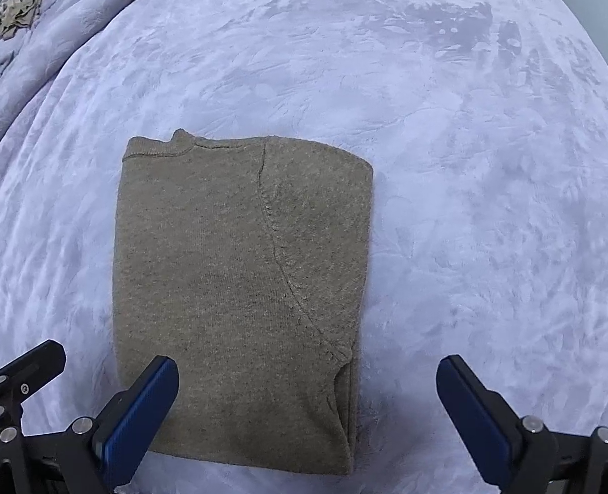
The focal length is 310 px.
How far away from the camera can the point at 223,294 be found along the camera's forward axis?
0.790ft

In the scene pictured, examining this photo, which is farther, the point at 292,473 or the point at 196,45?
the point at 196,45

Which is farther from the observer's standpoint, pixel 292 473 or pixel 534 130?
pixel 534 130

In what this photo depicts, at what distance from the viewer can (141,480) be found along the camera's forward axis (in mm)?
198

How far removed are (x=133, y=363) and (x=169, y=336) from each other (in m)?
0.050

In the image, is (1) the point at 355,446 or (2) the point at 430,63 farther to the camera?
(2) the point at 430,63

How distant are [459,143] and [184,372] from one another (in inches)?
13.30

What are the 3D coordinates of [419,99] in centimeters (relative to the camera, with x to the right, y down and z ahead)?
(12.4, -16.2, 29.4)

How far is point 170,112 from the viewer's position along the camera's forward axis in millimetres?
321

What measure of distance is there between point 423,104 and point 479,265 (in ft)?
0.588

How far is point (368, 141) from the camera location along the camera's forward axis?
0.291 metres

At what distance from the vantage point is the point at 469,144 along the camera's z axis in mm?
277

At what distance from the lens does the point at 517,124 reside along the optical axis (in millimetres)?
272

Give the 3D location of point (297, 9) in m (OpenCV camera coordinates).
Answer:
(-0.010, -0.310, 0.315)

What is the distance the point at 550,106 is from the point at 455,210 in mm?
225

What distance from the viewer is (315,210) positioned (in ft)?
0.830

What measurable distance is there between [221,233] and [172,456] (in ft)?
0.668

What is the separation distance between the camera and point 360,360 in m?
0.241

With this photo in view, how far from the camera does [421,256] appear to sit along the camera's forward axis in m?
0.259

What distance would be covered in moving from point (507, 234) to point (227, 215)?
0.261 metres

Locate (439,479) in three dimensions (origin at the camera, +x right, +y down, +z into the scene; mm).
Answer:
(127, 214, 207)
